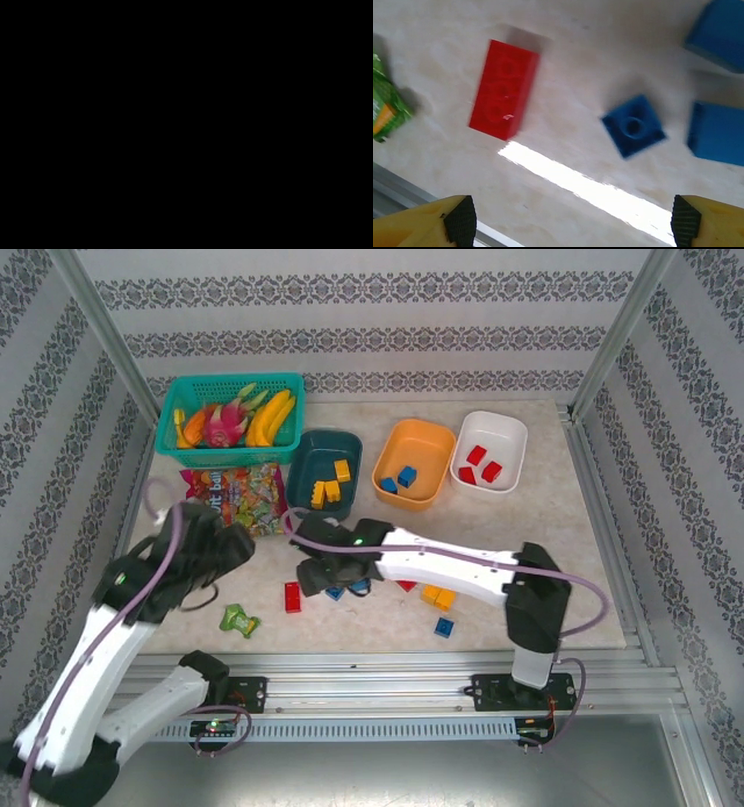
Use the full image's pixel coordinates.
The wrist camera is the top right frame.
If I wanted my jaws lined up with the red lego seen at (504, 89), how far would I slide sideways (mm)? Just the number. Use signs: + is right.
-47
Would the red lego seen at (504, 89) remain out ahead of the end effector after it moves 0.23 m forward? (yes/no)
No.
